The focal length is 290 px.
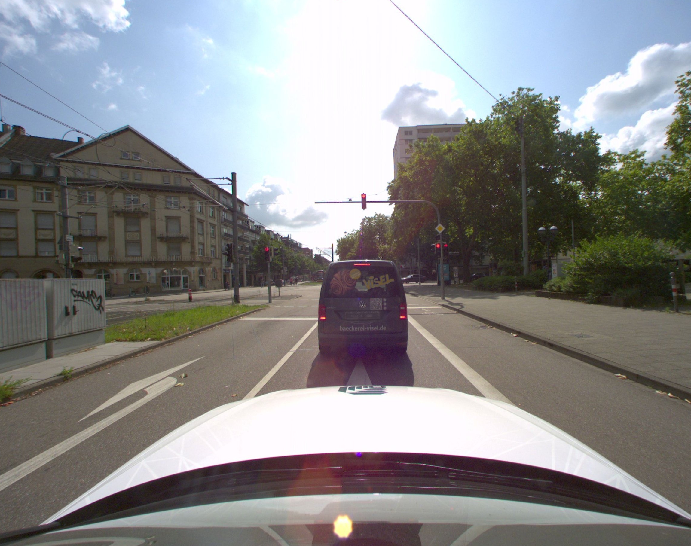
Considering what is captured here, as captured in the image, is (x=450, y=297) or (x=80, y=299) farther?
(x=450, y=297)

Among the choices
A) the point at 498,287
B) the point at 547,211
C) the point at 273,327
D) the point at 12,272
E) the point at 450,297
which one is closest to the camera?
the point at 273,327

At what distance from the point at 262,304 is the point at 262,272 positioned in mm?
62966

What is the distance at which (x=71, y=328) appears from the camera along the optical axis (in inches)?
232

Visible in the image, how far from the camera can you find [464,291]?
20.5 m

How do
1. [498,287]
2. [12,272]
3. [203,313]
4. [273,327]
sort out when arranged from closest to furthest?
1. [273,327]
2. [203,313]
3. [498,287]
4. [12,272]

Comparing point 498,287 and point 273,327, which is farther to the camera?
point 498,287

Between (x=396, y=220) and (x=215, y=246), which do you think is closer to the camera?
(x=396, y=220)

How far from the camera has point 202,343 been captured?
6.86 metres

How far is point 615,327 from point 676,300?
5452 millimetres

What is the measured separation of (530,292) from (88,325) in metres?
18.3

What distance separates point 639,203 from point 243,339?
200 ft

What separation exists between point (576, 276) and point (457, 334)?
788 centimetres

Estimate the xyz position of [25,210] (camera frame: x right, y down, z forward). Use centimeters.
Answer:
(-4132, -794, 3978)

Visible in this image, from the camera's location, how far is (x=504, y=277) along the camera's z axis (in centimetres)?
1856

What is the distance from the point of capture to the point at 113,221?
1696 inches

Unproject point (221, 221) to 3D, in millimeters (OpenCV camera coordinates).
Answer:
(-23414, -9815, 56931)

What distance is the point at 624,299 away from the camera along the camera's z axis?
935 centimetres

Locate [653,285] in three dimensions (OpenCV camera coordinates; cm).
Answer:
(1044, 40, 938)

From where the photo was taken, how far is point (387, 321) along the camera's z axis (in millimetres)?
5105

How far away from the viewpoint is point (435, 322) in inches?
359

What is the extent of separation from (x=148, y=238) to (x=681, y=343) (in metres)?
53.2

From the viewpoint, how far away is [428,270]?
248 feet
